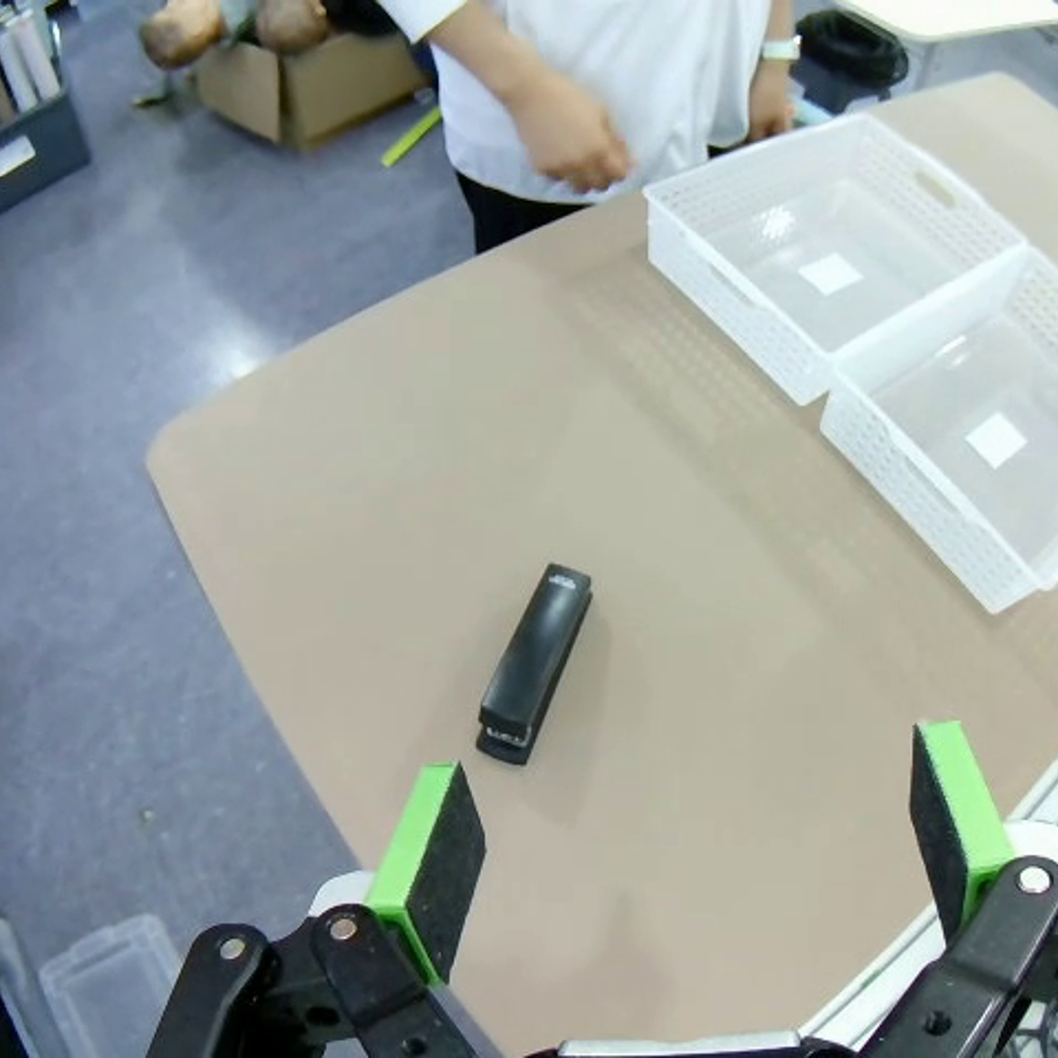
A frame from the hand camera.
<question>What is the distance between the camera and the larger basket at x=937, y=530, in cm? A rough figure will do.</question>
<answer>Roughly 53 cm</answer>
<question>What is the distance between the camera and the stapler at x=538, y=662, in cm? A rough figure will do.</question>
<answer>Roughly 45 cm</answer>
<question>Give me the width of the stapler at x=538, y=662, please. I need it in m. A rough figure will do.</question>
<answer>Roughly 0.03 m</answer>
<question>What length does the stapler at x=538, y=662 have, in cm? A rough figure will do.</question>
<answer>Roughly 12 cm</answer>
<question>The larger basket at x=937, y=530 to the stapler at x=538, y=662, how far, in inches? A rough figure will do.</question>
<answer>Roughly 12 in</answer>
